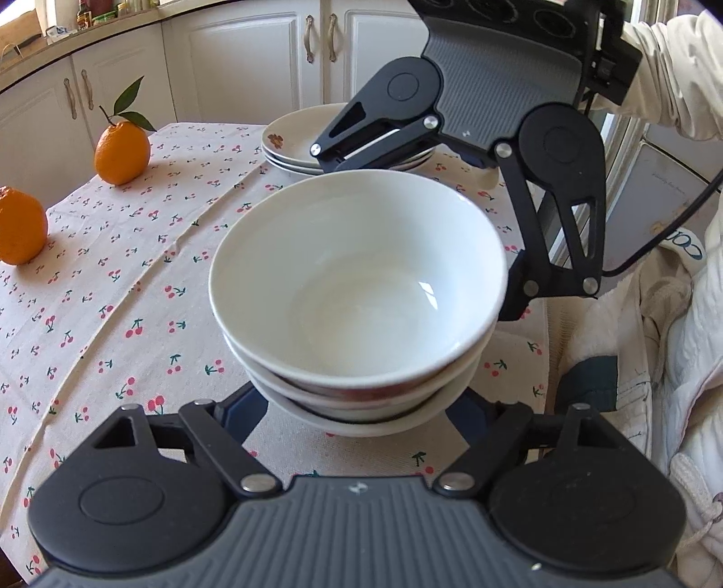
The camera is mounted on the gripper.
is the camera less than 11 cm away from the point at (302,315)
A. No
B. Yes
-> A
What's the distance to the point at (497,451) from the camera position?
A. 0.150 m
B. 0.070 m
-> B
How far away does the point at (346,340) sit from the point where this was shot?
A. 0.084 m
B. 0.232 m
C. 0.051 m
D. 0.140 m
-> D
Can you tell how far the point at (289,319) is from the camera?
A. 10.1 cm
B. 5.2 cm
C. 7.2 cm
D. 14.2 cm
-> D
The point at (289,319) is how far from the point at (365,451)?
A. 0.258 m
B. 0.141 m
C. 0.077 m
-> C
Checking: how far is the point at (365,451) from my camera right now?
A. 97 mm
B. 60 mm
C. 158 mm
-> C
